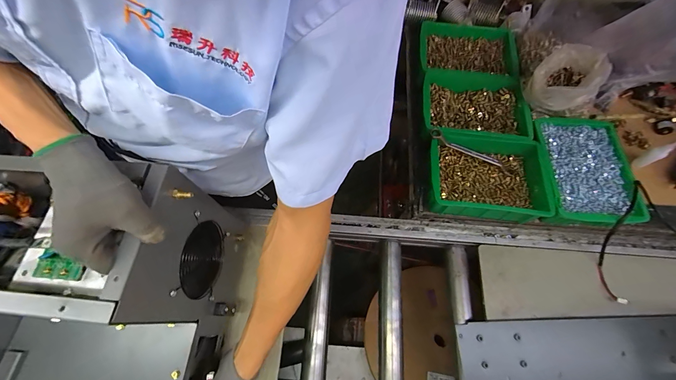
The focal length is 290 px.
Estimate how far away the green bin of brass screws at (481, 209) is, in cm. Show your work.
Opposite edges: (429, 174), (549, 183)
Real size ≈ 27.2 cm
Apparent size = sqrt((549 - 429)^2 + (183 - 174)^2) = 120 px
Distance = focal length * real size / apparent size = 290 * 27.2 / 120 = 65.7 cm
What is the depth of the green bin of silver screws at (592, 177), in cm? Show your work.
Opposite edges: (542, 219), (649, 218)
Real size ≈ 24.9 cm
Apparent size = sqrt((649 - 542)^2 + (219 - 218)^2) = 107 px
Distance = focal length * real size / apparent size = 290 * 24.9 / 107 = 67.5 cm
